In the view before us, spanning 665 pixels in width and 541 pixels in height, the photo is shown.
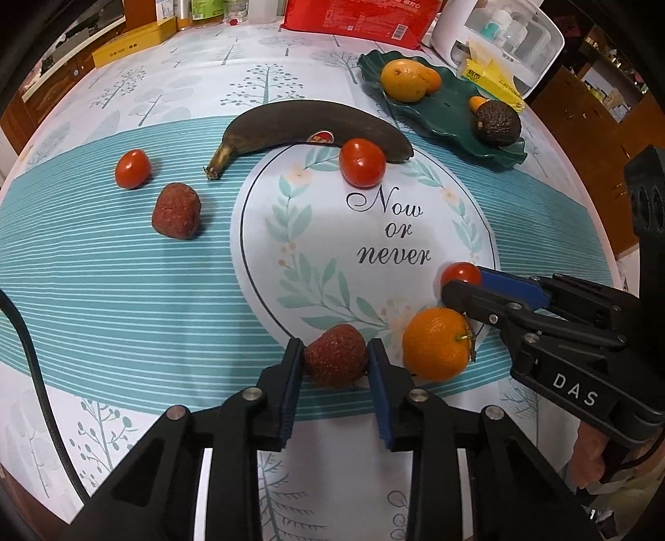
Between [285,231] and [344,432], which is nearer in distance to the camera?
[344,432]

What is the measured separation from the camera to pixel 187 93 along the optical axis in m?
0.183

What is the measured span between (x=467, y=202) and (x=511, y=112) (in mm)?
156

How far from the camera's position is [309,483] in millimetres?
105

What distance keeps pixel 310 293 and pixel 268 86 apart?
223mm

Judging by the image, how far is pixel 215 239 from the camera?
0.139 m

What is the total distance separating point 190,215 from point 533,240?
0.297 metres

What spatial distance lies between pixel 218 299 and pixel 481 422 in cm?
13.3

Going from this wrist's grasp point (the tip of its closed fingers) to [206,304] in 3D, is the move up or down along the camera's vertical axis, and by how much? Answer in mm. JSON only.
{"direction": "up", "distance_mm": 23}

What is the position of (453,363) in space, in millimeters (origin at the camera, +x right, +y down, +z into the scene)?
(60, 39, 110)

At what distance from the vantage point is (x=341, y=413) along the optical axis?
0.399 feet

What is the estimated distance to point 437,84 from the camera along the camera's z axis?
222mm

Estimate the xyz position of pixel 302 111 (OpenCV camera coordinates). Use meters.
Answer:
(-0.020, -0.121, 0.151)

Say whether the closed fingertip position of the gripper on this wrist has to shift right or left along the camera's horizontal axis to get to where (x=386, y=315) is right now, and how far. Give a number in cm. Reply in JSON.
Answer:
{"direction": "right", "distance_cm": 3.2}

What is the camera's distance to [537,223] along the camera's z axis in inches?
8.51

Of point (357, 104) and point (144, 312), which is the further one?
point (357, 104)

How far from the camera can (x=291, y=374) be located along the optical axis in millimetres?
93

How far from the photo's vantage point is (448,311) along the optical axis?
4.85 inches

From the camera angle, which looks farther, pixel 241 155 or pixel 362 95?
pixel 362 95

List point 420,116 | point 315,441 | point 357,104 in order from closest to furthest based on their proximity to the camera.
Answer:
point 315,441
point 420,116
point 357,104

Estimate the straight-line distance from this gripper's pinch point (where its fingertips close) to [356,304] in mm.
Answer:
29

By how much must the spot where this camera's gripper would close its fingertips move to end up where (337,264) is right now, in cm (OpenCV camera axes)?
(0.4, -4.5, 1.9)

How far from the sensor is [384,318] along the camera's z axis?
0.144 meters

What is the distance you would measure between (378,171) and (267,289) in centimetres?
10.4

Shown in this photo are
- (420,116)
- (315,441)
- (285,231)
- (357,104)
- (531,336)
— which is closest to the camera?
(531,336)

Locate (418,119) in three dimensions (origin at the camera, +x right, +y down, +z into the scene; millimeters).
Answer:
(82, -151, 193)

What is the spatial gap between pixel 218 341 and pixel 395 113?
0.263 m
